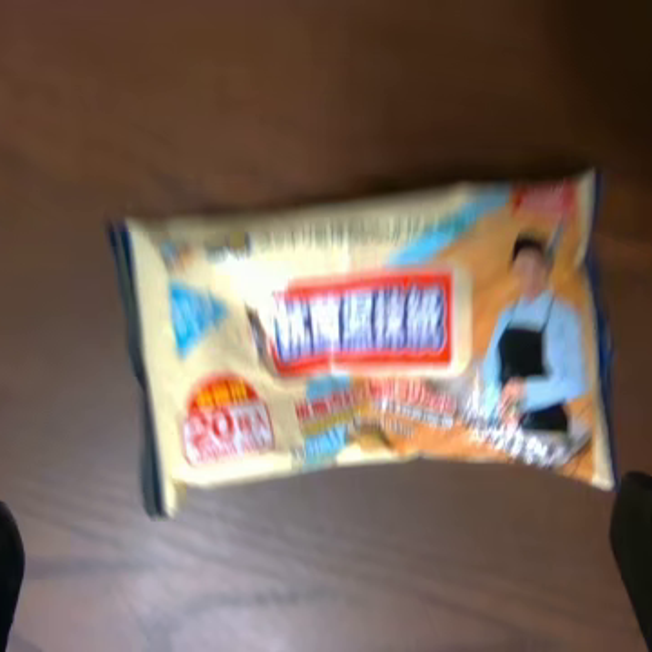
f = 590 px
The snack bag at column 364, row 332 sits 6 in from the gripper's fingertips.
